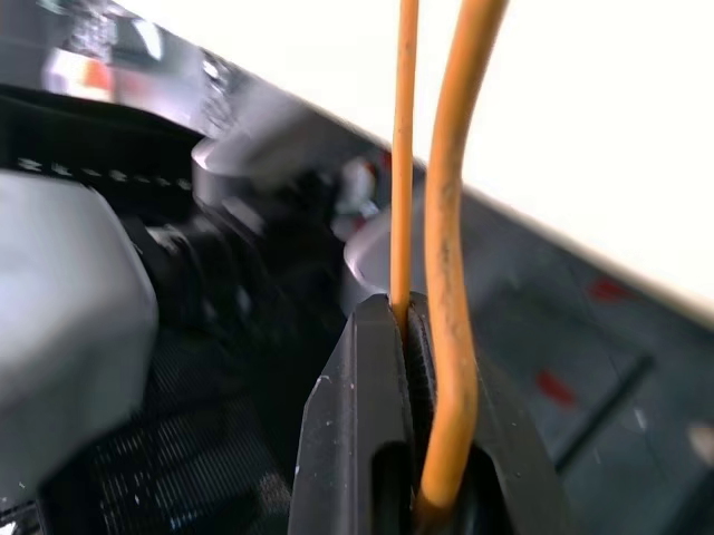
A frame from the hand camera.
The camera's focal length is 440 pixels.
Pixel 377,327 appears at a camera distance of 7 cm.
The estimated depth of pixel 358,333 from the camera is 7 cm.
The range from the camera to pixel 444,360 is 6 cm.
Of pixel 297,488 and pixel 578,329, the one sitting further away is pixel 578,329.
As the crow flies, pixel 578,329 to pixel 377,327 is 82 cm.
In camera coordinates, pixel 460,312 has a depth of 6 cm.
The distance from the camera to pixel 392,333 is 7 cm.
